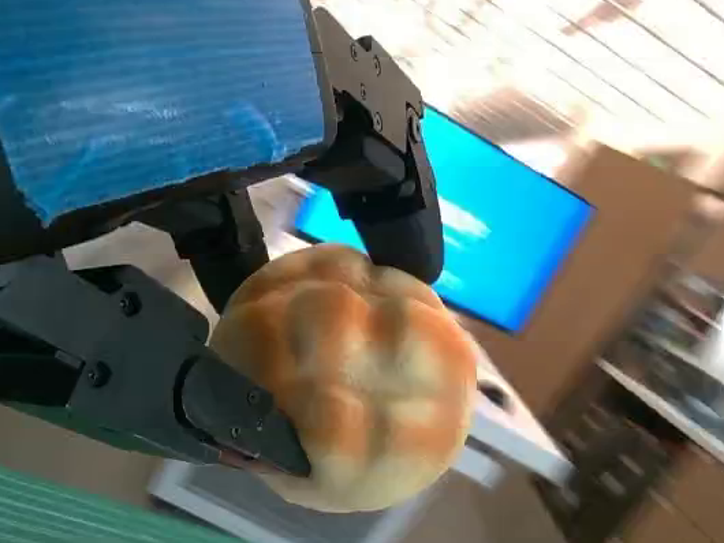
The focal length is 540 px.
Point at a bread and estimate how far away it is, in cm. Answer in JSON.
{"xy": [358, 351], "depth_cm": 13.2}
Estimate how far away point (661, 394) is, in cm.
280.9
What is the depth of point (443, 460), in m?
0.143
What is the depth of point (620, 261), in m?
2.967
